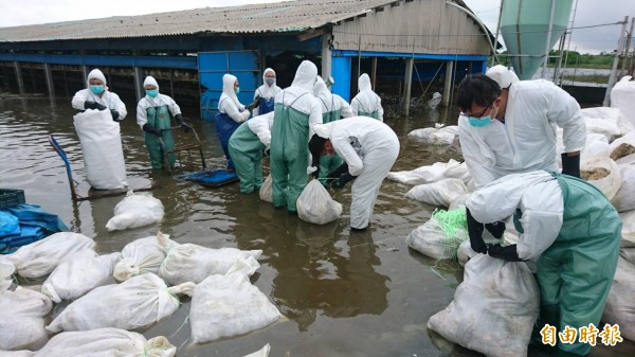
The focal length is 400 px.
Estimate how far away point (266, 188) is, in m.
5.05
